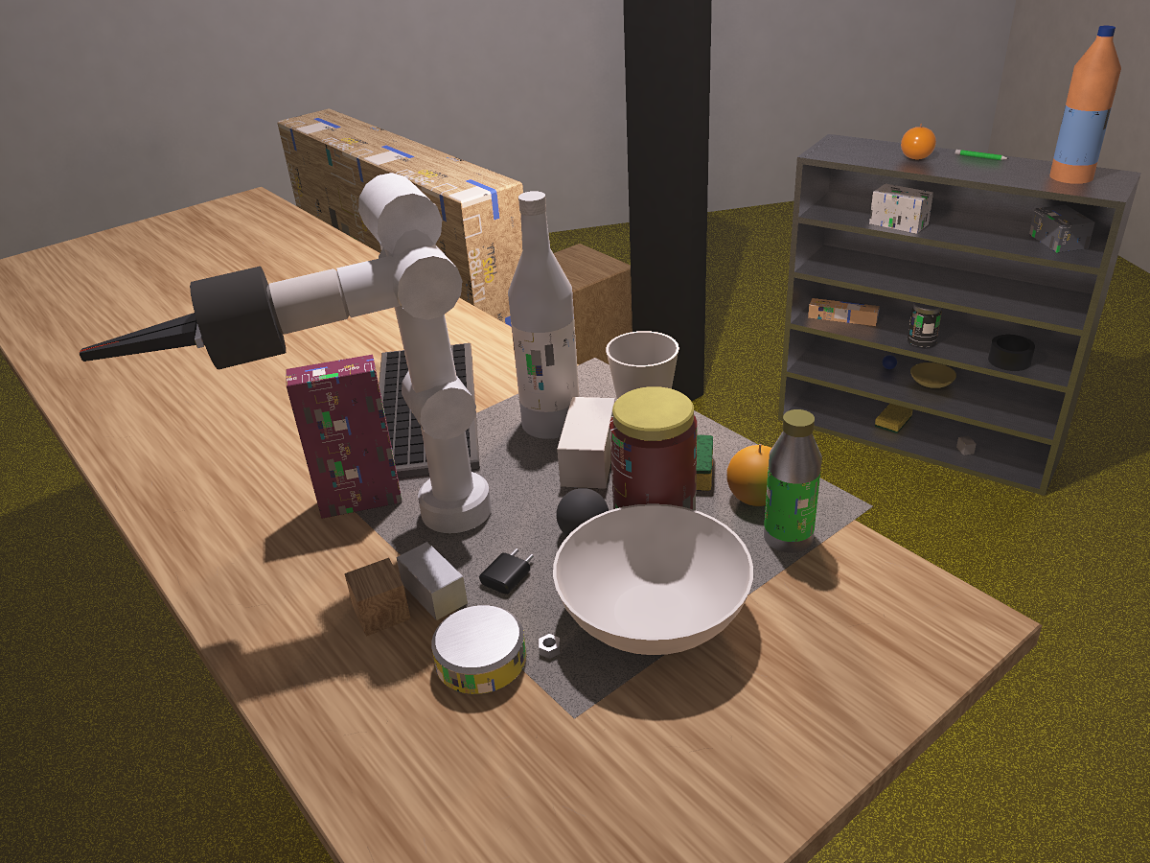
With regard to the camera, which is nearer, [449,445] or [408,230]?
[408,230]

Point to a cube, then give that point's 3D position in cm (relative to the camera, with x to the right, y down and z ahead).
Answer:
(378, 596), at (-18.8, 15.8, 90.4)

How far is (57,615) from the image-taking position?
2.23 m

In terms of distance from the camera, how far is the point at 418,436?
1.18 metres

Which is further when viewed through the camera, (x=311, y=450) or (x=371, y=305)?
(x=311, y=450)

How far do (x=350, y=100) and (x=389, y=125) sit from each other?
169mm

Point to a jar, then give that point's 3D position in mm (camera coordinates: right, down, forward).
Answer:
(654, 449), at (78, 17, 932)

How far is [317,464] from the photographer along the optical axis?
1.04m

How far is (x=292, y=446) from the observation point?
1206mm

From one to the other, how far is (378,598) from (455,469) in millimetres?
172

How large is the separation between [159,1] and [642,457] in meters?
3.17

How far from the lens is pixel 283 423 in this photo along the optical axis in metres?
1.25

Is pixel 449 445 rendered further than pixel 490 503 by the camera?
No

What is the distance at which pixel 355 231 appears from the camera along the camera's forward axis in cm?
223.1

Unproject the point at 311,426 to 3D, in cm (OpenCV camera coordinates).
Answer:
(-28.2, -0.6, 101.1)

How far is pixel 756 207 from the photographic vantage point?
411.2 cm

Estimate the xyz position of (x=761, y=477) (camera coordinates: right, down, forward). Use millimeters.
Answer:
(200, 49, 1012)

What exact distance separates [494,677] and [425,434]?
0.911ft

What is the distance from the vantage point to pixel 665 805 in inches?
29.49
